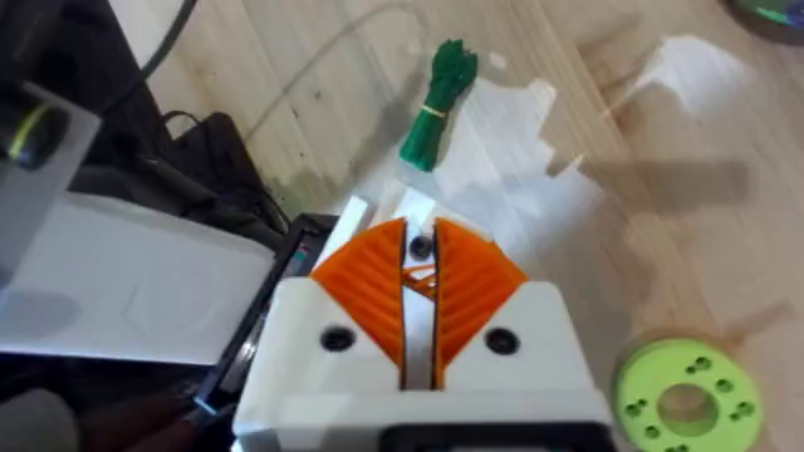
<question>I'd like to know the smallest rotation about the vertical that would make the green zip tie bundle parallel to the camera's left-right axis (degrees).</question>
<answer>About 64 deg.</answer>
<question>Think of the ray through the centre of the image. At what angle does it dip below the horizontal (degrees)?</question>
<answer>About 71 deg.</answer>
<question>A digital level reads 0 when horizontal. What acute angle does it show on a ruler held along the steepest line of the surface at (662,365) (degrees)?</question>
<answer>About 1 deg.</answer>
